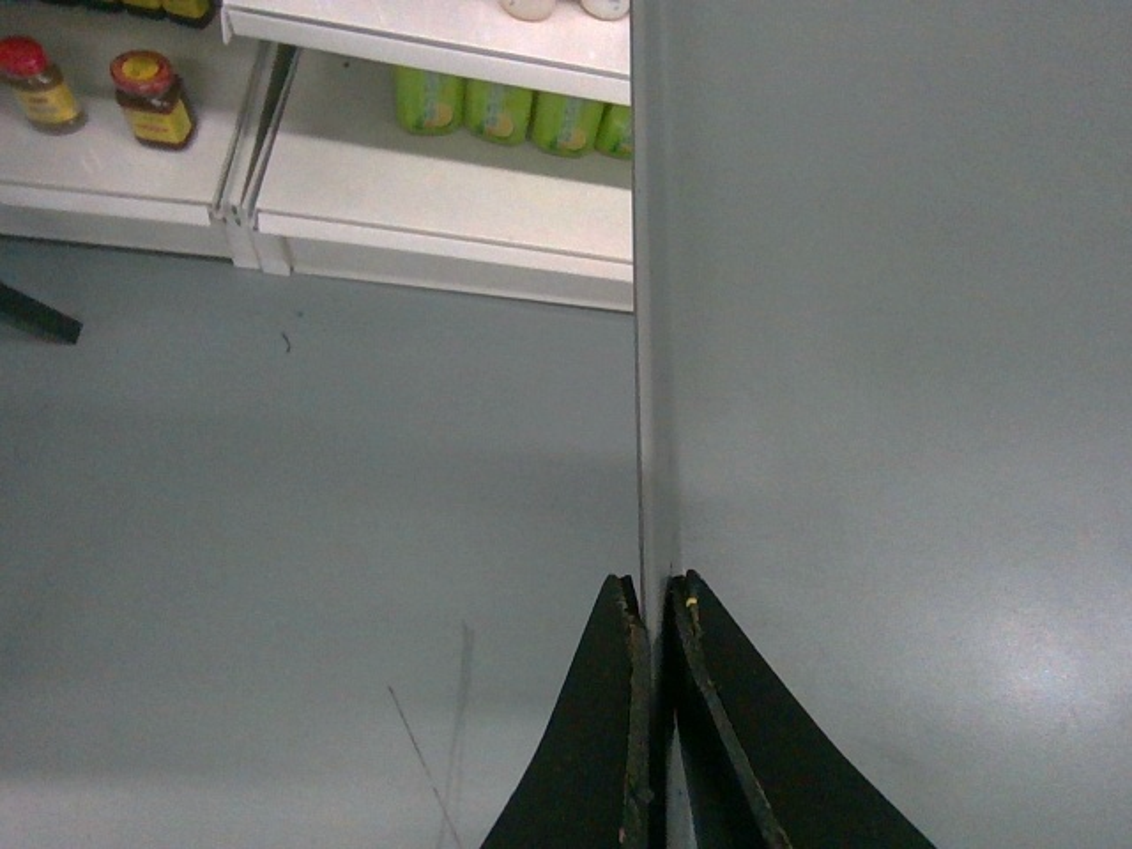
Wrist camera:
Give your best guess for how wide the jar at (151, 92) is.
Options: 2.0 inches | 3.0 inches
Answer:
3.0 inches
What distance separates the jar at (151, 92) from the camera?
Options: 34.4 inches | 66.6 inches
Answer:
34.4 inches
